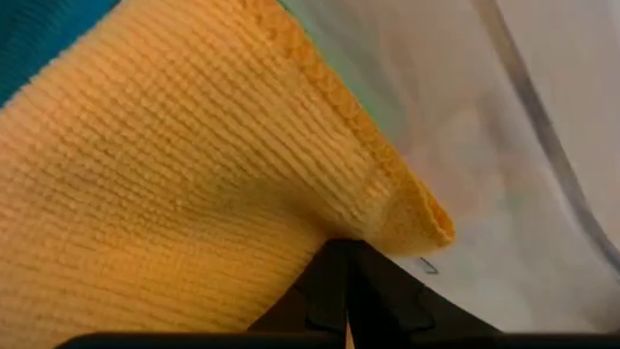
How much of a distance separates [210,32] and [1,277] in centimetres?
6.9

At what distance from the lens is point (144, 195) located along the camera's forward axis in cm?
8.6

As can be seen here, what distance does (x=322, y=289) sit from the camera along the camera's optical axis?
0.238ft

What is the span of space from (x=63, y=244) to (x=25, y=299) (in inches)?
0.56

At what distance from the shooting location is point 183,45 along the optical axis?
80 mm

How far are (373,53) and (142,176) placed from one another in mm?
73

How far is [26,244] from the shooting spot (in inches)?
3.21

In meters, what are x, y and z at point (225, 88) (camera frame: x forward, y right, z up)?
(0.082, -0.018, 0.018)

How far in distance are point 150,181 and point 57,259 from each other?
27mm

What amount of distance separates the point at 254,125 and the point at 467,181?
85 millimetres

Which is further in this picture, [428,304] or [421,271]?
[421,271]

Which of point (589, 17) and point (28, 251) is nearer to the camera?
point (28, 251)

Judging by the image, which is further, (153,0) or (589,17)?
(589,17)

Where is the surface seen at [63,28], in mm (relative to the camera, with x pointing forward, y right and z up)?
(96, -62, 36)

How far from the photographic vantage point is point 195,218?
0.09 metres

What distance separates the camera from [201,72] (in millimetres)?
81

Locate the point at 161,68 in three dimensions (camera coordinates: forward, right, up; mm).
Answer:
(79, -31, 22)

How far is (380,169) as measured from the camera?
0.10m

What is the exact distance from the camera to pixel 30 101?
0.254 ft

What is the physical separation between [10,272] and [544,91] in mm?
161

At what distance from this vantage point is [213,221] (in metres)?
0.10
